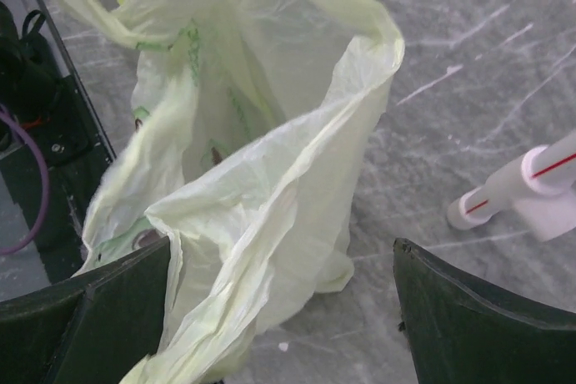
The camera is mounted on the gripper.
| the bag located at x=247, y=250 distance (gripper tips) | 2.7 cm |
